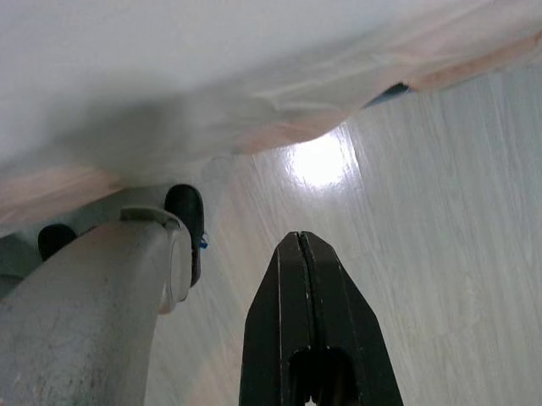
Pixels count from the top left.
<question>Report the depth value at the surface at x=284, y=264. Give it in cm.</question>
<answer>8.8</answer>
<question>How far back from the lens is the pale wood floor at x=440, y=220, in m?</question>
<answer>0.696</answer>
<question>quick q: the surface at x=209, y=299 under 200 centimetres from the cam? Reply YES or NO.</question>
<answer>YES.</answer>
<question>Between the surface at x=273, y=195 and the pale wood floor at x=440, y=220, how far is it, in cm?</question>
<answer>35.2</answer>
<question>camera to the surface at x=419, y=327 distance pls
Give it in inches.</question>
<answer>29.3</answer>
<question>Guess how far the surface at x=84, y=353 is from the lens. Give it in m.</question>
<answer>0.133</answer>
